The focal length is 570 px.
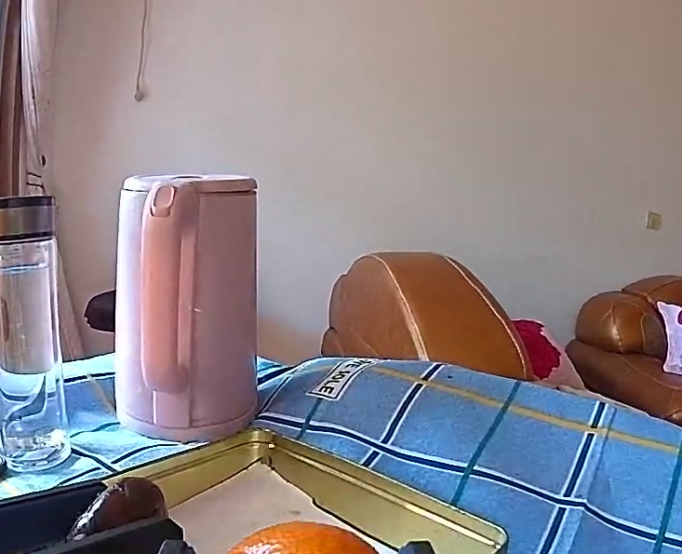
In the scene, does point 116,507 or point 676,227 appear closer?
point 116,507

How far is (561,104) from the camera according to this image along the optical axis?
2561mm

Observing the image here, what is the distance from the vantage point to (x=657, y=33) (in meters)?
2.537

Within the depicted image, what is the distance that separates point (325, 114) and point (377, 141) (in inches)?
10.18

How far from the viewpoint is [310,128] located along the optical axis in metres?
2.510

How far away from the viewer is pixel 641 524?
33.0 centimetres

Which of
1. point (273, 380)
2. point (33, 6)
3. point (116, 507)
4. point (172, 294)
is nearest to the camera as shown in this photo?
point (116, 507)

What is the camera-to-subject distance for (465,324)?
1352mm

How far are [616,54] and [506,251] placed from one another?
4.058 ft

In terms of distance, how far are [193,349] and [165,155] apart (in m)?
2.207

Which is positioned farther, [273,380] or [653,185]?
[653,185]

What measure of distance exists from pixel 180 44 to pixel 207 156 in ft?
1.851

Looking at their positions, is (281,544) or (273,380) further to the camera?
(273,380)

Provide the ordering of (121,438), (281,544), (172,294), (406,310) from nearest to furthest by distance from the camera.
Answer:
(281,544) → (172,294) → (121,438) → (406,310)

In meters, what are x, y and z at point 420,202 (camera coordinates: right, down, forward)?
(0.358, -0.345, 2.580)

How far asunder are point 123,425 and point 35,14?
6.945 feet

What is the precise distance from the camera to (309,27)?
2.444m

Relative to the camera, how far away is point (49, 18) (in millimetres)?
1961

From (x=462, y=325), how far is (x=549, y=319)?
150.8 cm

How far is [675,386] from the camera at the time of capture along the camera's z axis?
190.5cm

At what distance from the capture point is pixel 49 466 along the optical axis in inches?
15.62

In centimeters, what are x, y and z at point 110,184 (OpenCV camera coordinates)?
(-103.7, -46.1, 246.8)

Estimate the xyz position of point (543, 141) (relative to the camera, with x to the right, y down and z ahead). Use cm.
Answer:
(96.1, -67.9, 257.8)
